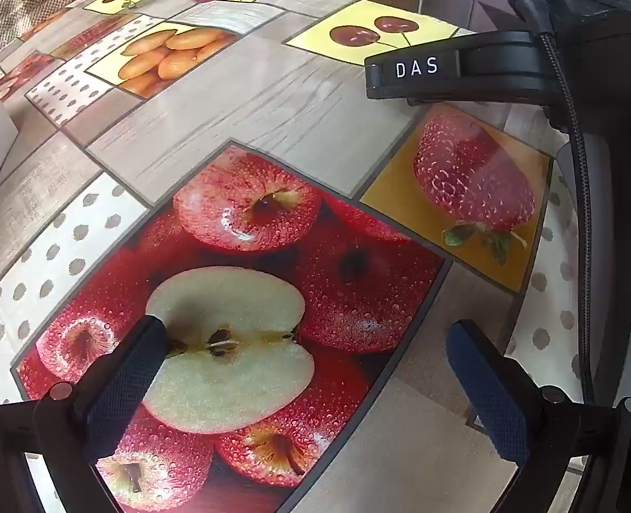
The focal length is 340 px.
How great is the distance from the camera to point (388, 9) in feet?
0.81

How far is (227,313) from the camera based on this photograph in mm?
117

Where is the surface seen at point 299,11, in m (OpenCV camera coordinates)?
(-0.013, -0.217, 0.241)

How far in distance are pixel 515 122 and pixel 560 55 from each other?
13.2 cm

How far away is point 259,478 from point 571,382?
0.401ft

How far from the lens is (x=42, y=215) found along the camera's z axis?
0.14 m

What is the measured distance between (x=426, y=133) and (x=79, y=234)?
184mm

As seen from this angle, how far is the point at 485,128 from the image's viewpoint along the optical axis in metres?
0.17

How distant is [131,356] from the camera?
0.271 feet

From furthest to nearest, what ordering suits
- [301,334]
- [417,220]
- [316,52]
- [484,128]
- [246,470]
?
1. [316,52]
2. [484,128]
3. [417,220]
4. [301,334]
5. [246,470]

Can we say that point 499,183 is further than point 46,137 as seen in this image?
No

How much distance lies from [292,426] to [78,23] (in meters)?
0.52

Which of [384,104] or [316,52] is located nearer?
[384,104]

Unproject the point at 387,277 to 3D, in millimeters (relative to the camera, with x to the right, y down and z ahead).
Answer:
(27, 8, 125)

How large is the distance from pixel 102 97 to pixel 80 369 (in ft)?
0.64

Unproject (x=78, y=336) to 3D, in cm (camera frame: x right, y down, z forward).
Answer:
(-9.4, 3.4, 10.8)

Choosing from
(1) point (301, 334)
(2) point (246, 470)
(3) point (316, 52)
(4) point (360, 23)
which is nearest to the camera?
(2) point (246, 470)

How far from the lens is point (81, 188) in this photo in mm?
147

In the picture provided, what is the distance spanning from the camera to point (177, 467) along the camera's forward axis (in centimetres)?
8.9

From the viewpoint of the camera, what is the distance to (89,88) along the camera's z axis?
200 millimetres

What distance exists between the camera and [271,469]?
0.300 feet

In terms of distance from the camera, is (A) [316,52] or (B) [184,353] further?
(A) [316,52]

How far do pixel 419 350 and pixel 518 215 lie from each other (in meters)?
0.08
